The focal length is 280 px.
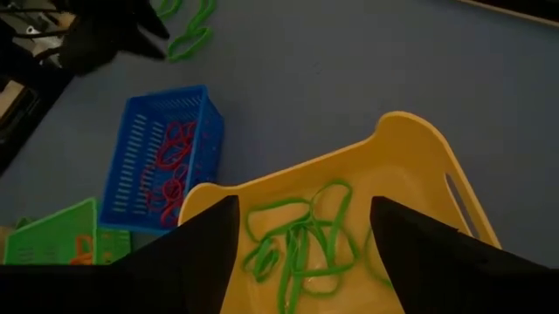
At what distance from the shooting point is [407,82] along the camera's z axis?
0.277 meters

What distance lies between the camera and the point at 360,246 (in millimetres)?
247

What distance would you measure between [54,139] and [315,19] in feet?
1.495

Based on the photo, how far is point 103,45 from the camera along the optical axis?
0.267 m

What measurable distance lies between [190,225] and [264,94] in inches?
10.81

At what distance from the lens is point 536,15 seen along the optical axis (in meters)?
0.249

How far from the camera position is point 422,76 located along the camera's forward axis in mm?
273

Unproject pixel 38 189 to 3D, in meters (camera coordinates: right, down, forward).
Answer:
(-0.384, 0.050, 0.442)

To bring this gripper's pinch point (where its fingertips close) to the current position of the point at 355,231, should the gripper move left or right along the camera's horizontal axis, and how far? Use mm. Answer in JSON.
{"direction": "right", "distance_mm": 55}

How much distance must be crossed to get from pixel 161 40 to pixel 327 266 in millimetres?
401

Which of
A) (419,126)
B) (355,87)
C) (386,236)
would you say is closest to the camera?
(386,236)

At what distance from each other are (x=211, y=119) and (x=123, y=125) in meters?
0.107

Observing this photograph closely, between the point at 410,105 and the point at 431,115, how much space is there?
2.0 cm

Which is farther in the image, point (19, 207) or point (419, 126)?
point (19, 207)

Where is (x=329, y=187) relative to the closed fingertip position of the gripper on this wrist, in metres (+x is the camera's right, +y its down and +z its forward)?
(0.035, 0.009, 0.161)

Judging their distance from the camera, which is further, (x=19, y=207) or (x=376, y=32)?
(x=19, y=207)

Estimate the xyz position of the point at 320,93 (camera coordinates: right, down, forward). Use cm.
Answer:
(4.2, -7.0, 30.8)

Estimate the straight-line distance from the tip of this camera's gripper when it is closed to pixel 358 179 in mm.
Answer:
165

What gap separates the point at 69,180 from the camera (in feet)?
1.379

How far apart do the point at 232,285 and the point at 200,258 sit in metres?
0.211

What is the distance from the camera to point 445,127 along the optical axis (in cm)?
25.2

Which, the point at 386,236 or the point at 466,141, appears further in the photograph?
the point at 466,141

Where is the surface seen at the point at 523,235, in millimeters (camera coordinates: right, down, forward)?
(182, 58, 210)

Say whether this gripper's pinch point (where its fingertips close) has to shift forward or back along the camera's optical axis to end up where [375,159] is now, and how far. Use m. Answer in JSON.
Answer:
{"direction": "forward", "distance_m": 0.136}

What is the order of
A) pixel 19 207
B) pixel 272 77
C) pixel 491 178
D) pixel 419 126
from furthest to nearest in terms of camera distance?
pixel 19 207, pixel 272 77, pixel 491 178, pixel 419 126

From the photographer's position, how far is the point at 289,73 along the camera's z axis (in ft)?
1.085

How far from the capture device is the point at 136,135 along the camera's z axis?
339mm
